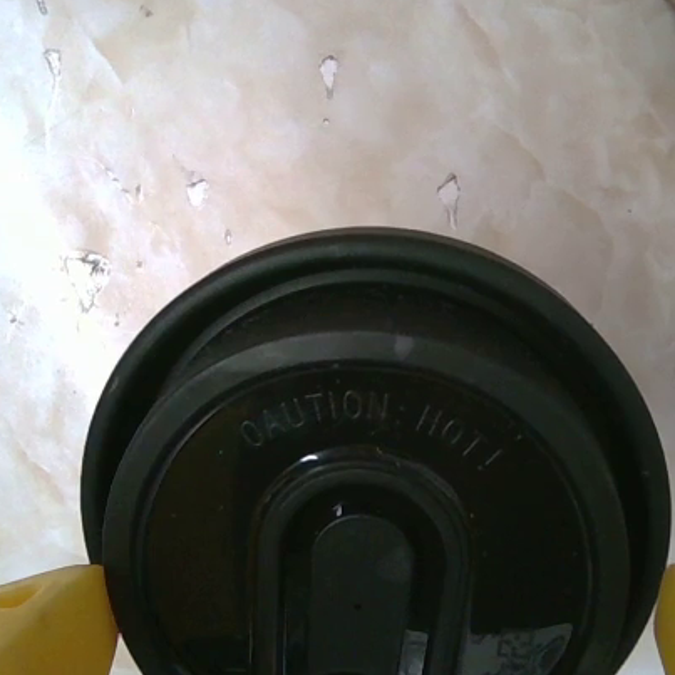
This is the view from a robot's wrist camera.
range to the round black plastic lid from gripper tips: 2.0 cm
